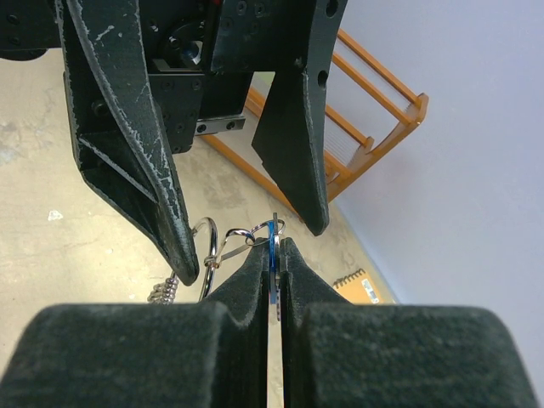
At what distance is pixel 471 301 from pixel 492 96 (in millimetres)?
370

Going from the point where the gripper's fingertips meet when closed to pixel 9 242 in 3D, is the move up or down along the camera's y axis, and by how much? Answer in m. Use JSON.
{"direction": "down", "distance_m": 0.026}

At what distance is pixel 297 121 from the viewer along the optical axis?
17.3 cm

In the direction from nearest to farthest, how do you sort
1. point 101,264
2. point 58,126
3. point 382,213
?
point 101,264 → point 58,126 → point 382,213

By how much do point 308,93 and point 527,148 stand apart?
521 mm

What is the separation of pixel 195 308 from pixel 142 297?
0.468 meters

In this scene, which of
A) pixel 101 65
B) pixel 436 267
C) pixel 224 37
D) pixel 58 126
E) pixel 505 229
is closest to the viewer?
pixel 101 65

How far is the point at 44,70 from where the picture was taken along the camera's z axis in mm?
558

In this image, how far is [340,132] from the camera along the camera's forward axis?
65.4 cm

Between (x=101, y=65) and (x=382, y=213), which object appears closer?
(x=101, y=65)

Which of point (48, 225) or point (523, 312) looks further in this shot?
point (523, 312)

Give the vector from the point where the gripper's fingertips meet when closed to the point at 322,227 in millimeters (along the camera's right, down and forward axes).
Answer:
(25, -6, 28)

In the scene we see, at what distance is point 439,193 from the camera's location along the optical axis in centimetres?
63.0

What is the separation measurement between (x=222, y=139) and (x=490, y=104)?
485mm

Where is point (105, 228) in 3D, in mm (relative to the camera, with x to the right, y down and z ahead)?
(-246, 28, 475)

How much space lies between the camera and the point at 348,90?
703 millimetres

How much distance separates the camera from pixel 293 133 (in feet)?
0.582

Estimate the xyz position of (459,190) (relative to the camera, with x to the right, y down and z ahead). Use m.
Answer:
(0.332, -0.032, 0.604)

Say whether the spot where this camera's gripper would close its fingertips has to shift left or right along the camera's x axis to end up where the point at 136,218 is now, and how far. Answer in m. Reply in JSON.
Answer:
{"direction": "left", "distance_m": 0.063}

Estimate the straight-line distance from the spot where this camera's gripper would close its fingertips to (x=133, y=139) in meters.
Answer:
0.072

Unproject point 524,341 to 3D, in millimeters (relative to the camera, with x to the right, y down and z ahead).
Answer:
(429, 231, 574)

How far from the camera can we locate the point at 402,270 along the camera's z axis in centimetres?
71.6

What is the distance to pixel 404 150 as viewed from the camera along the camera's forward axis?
66.3 centimetres

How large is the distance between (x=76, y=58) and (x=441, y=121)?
0.619 m

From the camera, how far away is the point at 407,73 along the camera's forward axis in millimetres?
628

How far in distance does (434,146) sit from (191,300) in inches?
19.92

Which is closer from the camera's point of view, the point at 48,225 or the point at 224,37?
the point at 224,37
